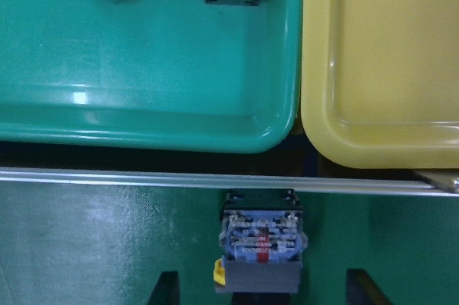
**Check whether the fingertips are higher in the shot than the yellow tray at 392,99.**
No.

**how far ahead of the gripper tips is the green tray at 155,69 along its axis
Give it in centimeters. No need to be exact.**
9 cm forward.

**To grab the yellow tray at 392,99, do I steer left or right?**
I'm going with right.

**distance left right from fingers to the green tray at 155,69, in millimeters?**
63 mm left, more or less.

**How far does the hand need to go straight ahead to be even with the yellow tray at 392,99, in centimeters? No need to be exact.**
It's 8 cm.

